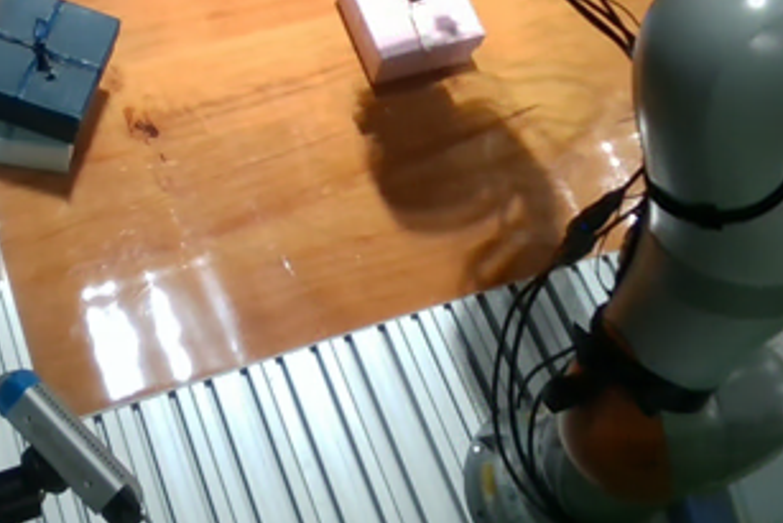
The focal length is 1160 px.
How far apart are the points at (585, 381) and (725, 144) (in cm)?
28.1
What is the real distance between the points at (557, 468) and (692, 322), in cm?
19.6
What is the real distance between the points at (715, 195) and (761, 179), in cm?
3.2
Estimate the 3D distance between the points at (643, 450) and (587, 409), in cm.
5.3
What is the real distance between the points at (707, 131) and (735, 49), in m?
0.061
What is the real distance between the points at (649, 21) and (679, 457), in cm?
38.0
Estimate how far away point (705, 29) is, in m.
0.749
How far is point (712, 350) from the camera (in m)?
0.897
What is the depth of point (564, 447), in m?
0.990
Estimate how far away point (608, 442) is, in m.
0.955
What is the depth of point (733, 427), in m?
0.959
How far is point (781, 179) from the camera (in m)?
0.807
